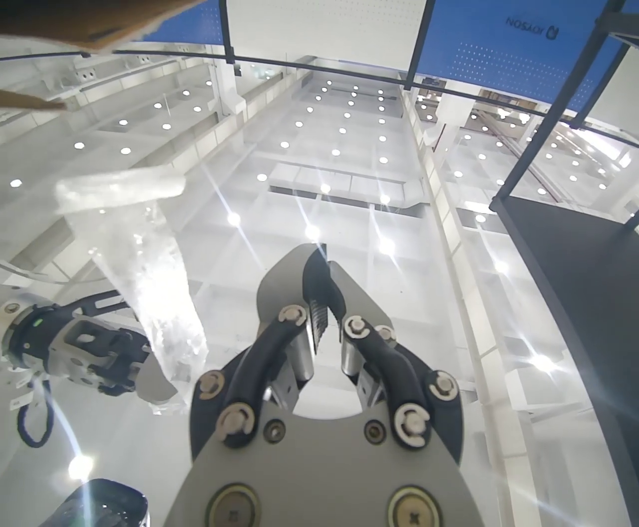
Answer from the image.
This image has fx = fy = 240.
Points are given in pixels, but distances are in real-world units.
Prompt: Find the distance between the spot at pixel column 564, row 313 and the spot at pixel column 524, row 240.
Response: about 16.1 centimeters

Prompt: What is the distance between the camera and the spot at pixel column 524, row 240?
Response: about 43.7 centimeters

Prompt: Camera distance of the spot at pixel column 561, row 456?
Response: about 231.0 centimeters

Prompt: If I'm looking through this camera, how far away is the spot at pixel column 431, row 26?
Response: about 145.2 centimeters

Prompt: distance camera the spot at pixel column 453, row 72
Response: about 163.1 centimeters

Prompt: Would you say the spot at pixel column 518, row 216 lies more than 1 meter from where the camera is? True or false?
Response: false

